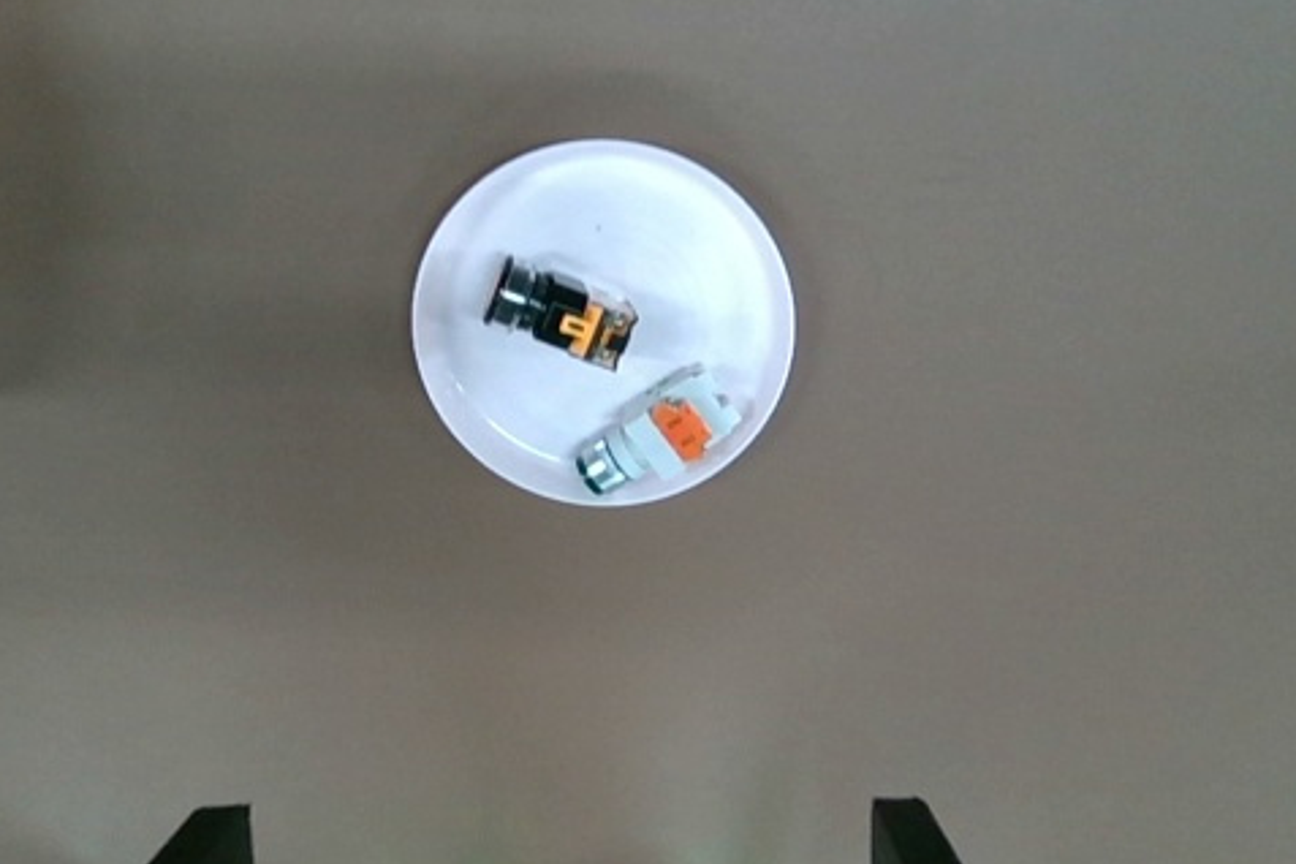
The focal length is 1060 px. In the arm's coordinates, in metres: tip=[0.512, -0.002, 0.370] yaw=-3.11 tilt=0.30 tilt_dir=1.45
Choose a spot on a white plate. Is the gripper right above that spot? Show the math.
White plate: at (615, 216)
Going straight down, the gripper lands at: (635, 255)
Gap right in the image: about -0.009 m
Gap up in the image: about 0.019 m
Image right, in the arm's axes = (cos(yaw), sin(yaw)) = (cos(-3.11), sin(-3.11)) = (-1.000, -0.032)
Image up, in the arm's axes = (-sin(yaw), cos(yaw)) = (0.032, -1.000)
Move = gap right * image right + gap up * image up = -0.009 * (-1.000, -0.032) + 0.019 * (0.032, -1.000) = (0.010, -0.019) m
Goal = tip + move = (0.512, -0.002) + (0.010, -0.019) = (0.522, -0.021) m
Length of the move = sqrt(0.010^2 + (-0.019)^2) = 0.021 m
Lined up (within 0.02 m)? 0.021 >= 0.02, so no
